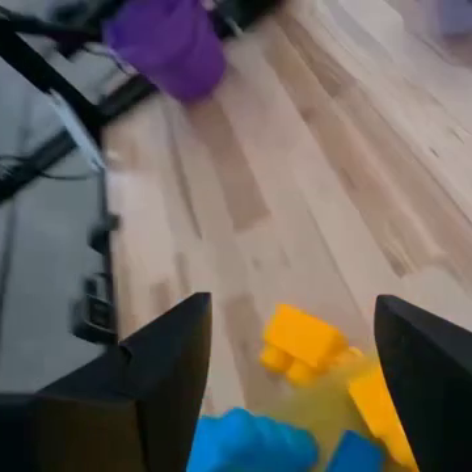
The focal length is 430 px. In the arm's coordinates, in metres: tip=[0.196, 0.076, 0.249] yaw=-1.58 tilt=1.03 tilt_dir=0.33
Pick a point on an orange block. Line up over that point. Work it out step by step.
Orange block: at (304, 346)
Where the gripper would land: (451, 443)
Error right in the image ≈ -0.095 m
Error up in the image ≈ 0.078 m
Image right, in the arm's axes = (cos(yaw), sin(yaw)) = (cos(-1.58), sin(-1.58)) = (-0.009, -1.000)
Image up, in the arm's axes = (-sin(yaw), cos(yaw)) = (1.000, -0.009)
Move = error right * image right + error up * image up = -0.095 * (-0.009, -1.000) + 0.078 * (1.000, -0.009) = (0.079, 0.094) m
Goal = tip + move = (0.196, 0.076) + (0.079, 0.094) = (0.275, 0.170) m
Length of the move = sqrt(0.079^2 + 0.094^2) = 0.123 m
Lined up to begin with (within 0.02 m)? 0.123 >= 0.02, so no
